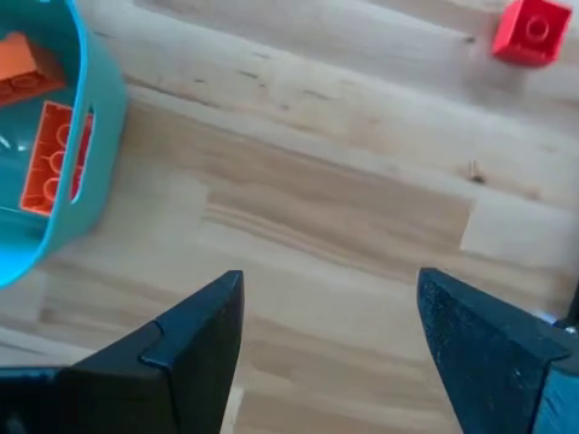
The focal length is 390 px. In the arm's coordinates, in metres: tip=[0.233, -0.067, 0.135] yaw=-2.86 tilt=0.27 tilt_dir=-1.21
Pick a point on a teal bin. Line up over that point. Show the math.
Teal bin: pixel (86, 181)
Where the gripper would land: (318, 226)
Gap right in the picture ≈ -0.123 m
Gap up in the picture ≈ 0.029 m
Picture right, in the arm's axes = (cos(yaw), sin(yaw)) = (cos(-2.86), sin(-2.86)) = (-0.961, -0.278)
Picture up, in the arm's axes = (-sin(yaw), cos(yaw)) = (0.278, -0.961)
Move = gap right × picture right + gap up × picture up = -0.123 × (-0.961, -0.278) + 0.029 × (0.278, -0.961) = (0.126, 0.006) m
Goal = tip + move = (0.233, -0.067) + (0.126, 0.006) = (0.359, -0.061) m
Distance to move = √(0.126² + 0.006²) = 0.126 m
Lined up before moving (within 0.02 m)? 0.126 ≥ 0.02, so no
